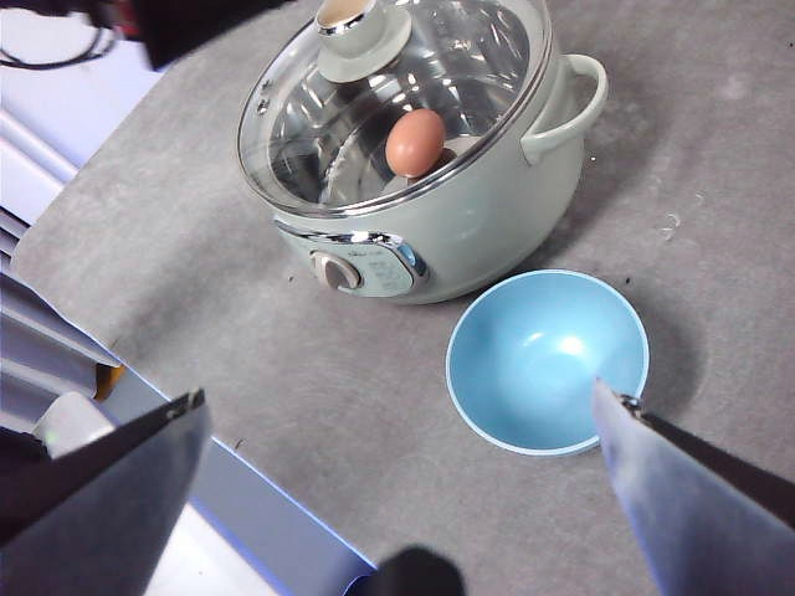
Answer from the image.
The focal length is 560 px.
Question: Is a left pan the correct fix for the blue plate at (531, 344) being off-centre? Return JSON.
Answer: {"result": "no"}

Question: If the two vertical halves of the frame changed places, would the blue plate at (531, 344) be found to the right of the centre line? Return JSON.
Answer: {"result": "no"}

